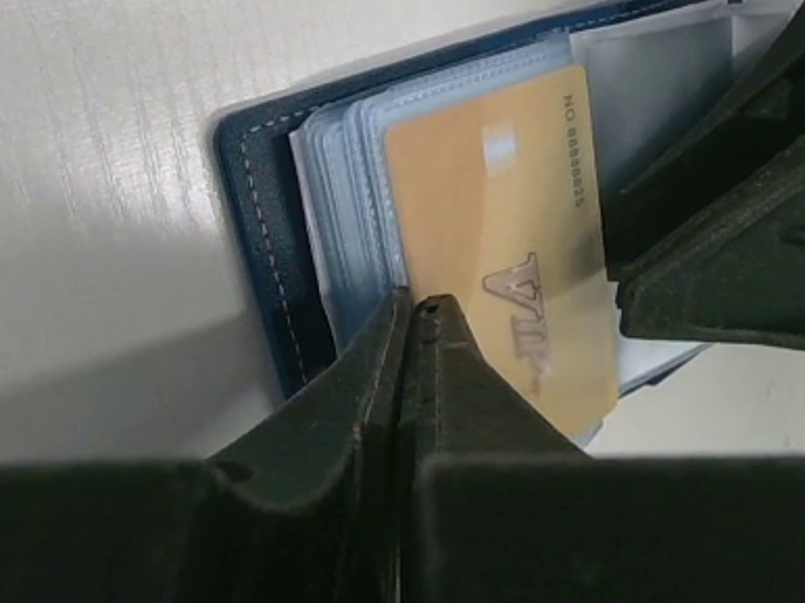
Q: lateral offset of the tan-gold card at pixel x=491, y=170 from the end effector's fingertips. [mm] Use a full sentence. Compared with the fingertips, the tan-gold card at pixel x=491, y=170 sits off to the side by 13 mm right.
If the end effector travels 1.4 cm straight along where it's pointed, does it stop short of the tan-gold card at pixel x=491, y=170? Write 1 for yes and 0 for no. 1
